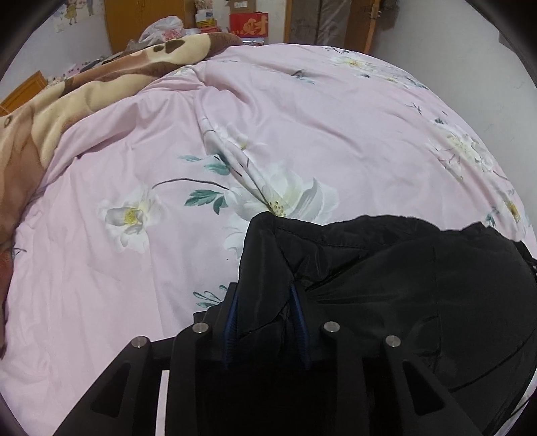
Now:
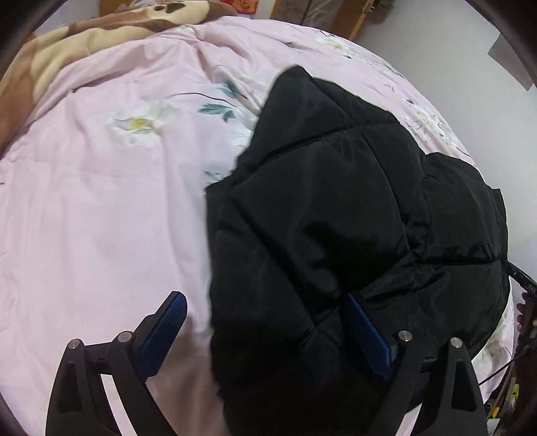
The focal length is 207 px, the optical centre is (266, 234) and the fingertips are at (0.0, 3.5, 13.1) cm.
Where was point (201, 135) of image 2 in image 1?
[186, 243]
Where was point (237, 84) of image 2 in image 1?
[228, 157]
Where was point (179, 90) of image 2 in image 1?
[164, 176]
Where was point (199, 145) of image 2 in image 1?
[185, 257]
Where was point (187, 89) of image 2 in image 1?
[172, 175]
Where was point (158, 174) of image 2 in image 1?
[150, 289]
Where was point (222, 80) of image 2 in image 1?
[214, 150]
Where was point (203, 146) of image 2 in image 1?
[190, 258]
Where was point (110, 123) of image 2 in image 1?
[103, 219]
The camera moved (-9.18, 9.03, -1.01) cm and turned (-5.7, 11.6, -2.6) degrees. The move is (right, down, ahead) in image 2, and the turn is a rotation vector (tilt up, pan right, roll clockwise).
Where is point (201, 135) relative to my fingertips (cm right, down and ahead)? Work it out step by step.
In image 1: (186, 243)
Lens distortion: too large to triangulate
Depth ≈ 16.7 cm
Right of the camera ≈ -6.0 cm
Down from the camera ≈ -9.1 cm
From the fingertips = (right, down, depth) − fingertips = (-6.0, -9.1, 16.7) − (0.0, 3.5, 13.1) = (-6.0, -12.6, 3.6) cm
Would the fingertips close on that exact spot? no
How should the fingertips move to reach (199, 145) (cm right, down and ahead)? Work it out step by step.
In image 1: (185, 257)
Lens distortion: too large to triangulate
Depth ≈ 16.4 cm
Right of the camera ≈ -5.9 cm
Down from the camera ≈ -7.9 cm
From the fingertips = (right, down, depth) − fingertips = (-5.9, -7.9, 16.4) − (0.0, 3.5, 13.1) = (-5.9, -11.4, 3.3) cm
Would the fingertips close on that exact spot? no
